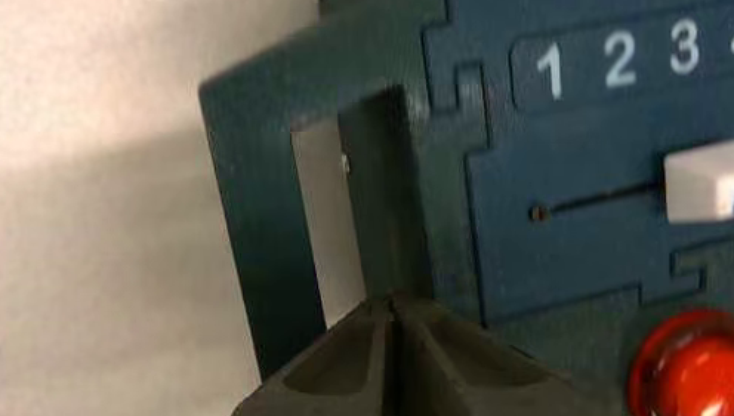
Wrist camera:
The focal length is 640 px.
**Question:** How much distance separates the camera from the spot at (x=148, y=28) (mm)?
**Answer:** approximately 181 mm

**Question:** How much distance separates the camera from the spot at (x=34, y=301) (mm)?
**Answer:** approximately 192 mm

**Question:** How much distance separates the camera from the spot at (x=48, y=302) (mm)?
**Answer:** approximately 193 mm

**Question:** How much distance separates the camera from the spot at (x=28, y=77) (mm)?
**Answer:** approximately 177 mm

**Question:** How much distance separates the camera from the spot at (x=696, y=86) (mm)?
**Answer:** approximately 133 mm

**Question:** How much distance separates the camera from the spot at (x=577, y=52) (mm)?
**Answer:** approximately 125 mm

